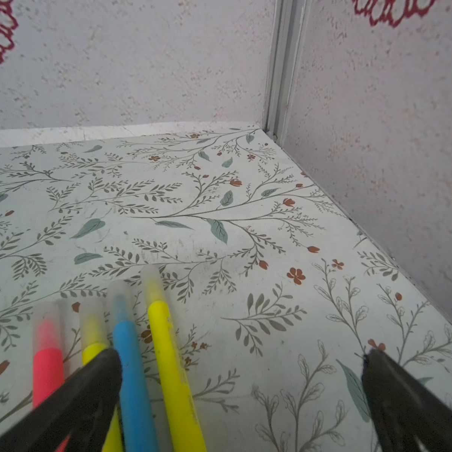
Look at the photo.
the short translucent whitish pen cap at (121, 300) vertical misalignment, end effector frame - down: 5.6 cm
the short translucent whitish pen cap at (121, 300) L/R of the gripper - left
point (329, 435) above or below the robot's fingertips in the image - below
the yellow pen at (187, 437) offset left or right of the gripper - 1 inch to the left
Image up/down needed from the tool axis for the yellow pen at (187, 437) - down
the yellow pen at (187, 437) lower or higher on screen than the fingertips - lower
